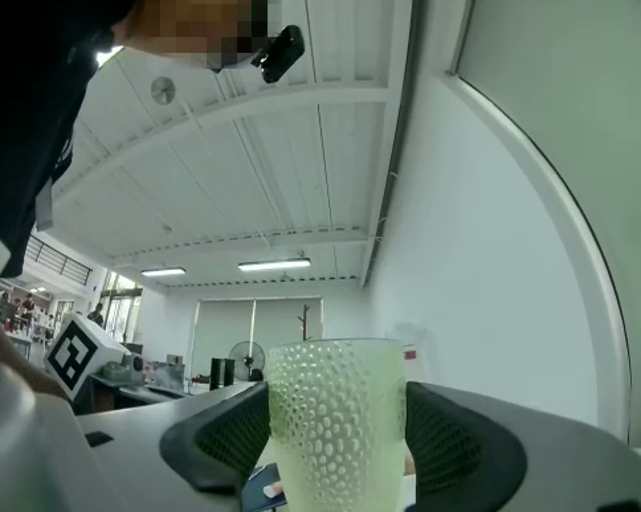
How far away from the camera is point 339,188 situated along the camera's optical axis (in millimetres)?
2309

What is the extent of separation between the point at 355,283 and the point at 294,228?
2.32 metres

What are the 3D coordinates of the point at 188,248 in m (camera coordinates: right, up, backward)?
(-2.300, 0.185, -3.245)

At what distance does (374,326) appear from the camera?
347.7cm

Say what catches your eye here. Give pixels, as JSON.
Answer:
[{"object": "pale green dimpled cup", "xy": [338, 441]}]

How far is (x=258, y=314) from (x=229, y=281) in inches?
44.72

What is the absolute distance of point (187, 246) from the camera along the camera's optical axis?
3.26 metres

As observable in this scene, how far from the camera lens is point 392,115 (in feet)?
4.41

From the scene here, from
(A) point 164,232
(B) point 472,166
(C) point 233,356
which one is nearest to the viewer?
(B) point 472,166

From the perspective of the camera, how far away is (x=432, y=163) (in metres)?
1.09

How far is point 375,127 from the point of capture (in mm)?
1624

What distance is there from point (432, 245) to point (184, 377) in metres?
5.50

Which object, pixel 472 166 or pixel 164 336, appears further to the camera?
pixel 164 336

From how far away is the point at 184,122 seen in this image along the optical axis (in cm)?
134.4

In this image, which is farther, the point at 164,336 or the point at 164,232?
the point at 164,336

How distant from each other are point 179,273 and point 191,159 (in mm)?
2331

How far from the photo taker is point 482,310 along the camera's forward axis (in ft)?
2.04

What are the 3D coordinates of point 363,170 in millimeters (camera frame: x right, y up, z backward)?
(442, 927, -2056)
